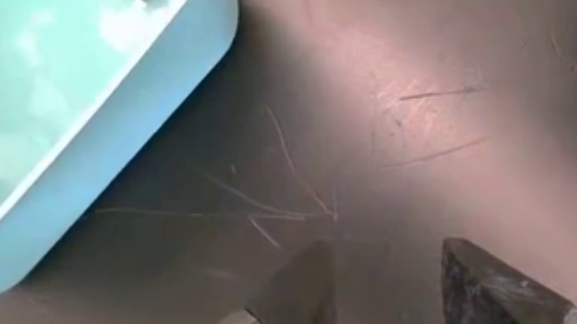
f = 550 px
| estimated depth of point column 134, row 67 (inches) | 6.7 |
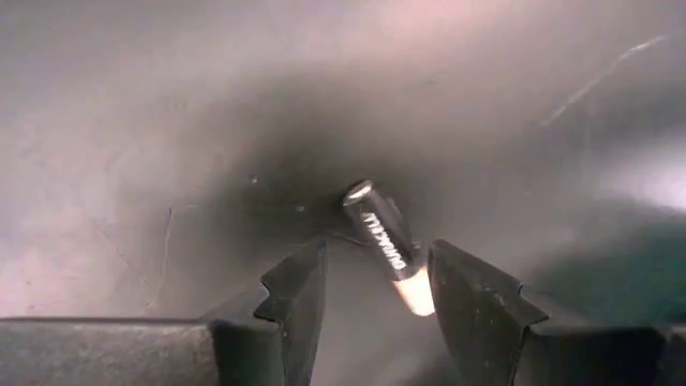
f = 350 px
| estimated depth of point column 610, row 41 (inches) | 5.0 |
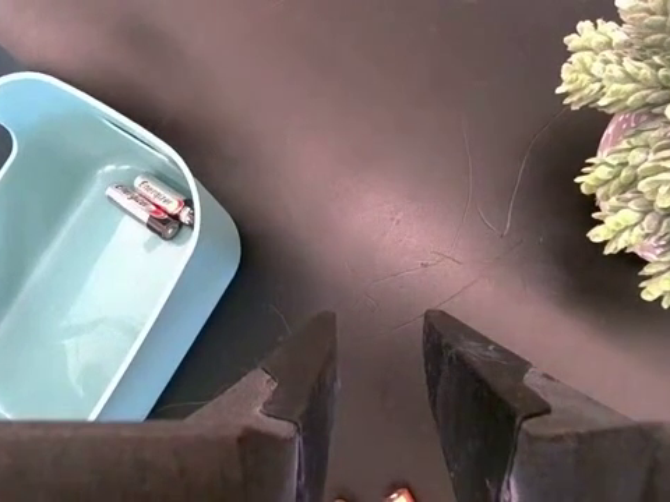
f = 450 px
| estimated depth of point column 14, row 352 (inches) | 11.0 |
